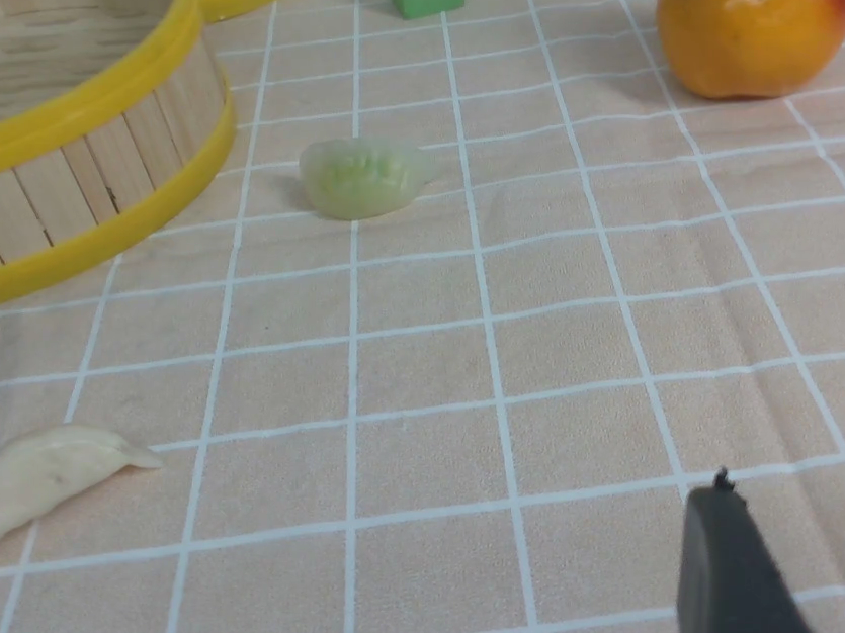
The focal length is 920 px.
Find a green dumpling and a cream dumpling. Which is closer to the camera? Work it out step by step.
Green dumpling: at (363, 176), depth ~ 37.6 cm
Cream dumpling: at (44, 473), depth ~ 27.7 cm
Compare the depths: 27.7 < 37.6
Closer to the camera: cream dumpling
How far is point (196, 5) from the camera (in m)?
0.405
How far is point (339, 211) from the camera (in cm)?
38.6
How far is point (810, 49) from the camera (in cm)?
38.2
